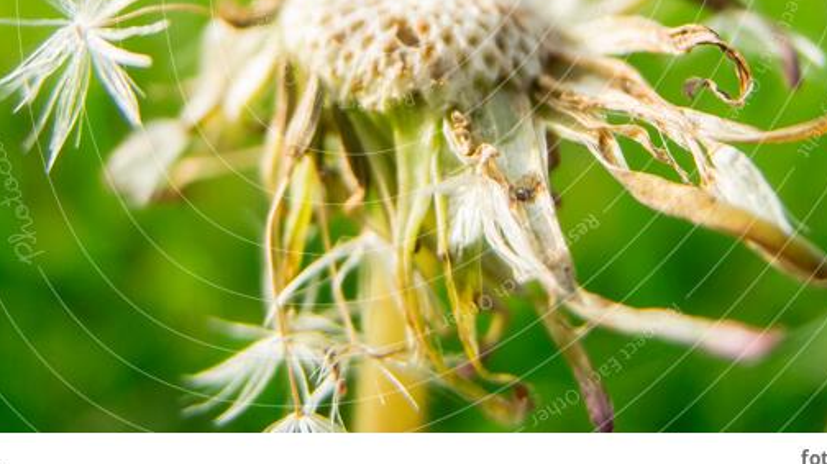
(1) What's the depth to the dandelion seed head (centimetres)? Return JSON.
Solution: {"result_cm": 8.7}
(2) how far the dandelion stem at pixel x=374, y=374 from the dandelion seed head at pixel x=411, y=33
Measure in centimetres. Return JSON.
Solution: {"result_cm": 1.9}
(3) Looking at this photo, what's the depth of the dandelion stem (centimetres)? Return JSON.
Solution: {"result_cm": 9.6}
